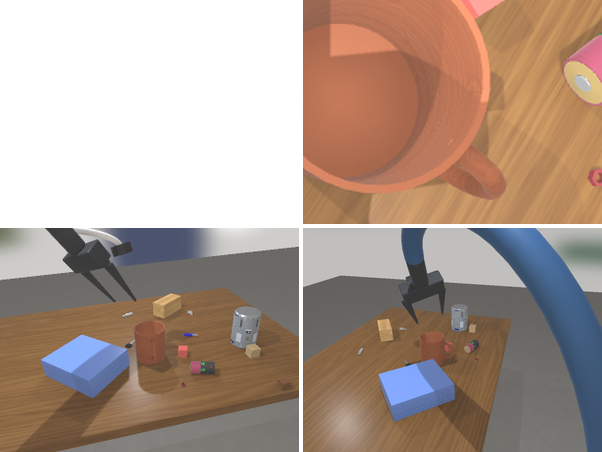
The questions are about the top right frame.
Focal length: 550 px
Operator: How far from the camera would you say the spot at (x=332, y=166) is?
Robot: Approximately 28.4 cm.
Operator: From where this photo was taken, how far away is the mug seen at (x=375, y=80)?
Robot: Approximately 29.6 cm.
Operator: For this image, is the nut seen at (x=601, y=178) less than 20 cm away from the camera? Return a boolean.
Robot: False
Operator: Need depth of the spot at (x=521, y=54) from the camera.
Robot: Approximately 33.0 cm.
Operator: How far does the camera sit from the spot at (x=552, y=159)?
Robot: Approximately 33.1 cm.
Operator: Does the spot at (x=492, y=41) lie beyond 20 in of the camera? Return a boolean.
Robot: False
